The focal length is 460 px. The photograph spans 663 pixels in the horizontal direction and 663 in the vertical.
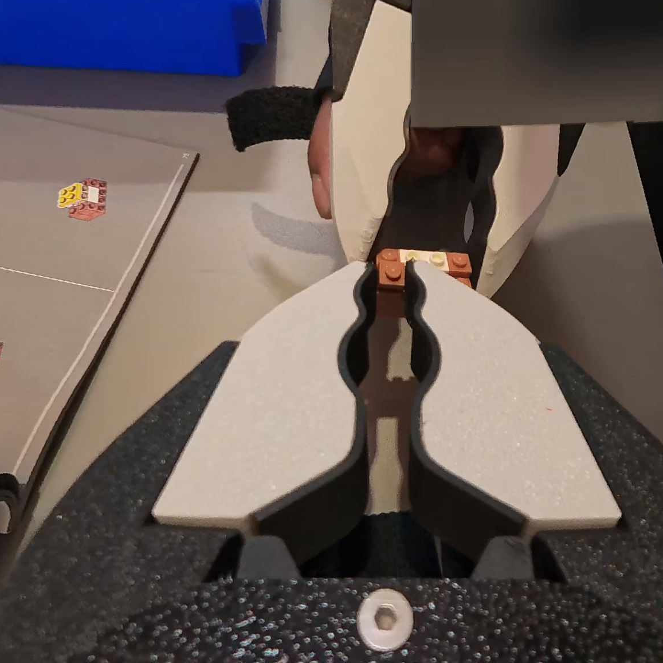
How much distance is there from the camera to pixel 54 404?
0.208m

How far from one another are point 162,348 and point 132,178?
0.102 metres

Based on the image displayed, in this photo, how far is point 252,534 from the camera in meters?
0.066

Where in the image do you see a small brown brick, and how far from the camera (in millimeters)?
(391, 279), 139 millimeters

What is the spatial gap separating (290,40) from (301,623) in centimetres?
34.7

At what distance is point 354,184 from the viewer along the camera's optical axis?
14.2cm

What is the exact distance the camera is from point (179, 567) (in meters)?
0.062

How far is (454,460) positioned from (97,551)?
4.9 cm

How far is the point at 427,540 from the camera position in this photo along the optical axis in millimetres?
192

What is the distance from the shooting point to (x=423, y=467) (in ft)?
0.230

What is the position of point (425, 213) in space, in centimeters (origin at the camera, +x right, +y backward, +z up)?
(5.5, -25.6, 6.8)

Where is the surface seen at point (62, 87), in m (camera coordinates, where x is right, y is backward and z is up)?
(-0.155, -0.288, 0.145)

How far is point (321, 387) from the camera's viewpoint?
3.36 inches

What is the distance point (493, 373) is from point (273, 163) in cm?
22.2

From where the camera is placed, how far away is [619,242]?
0.248 m
